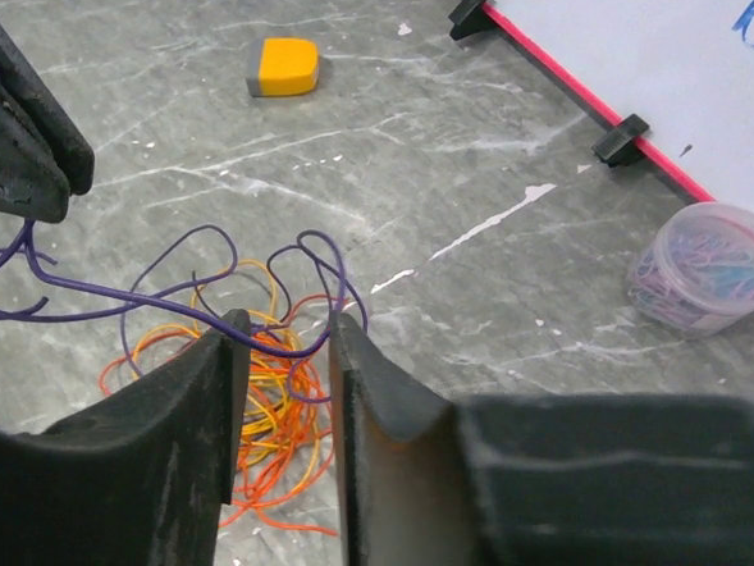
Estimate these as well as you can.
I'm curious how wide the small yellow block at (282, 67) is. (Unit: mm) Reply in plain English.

52mm

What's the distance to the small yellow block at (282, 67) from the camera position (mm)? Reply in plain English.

About 414mm from the camera.

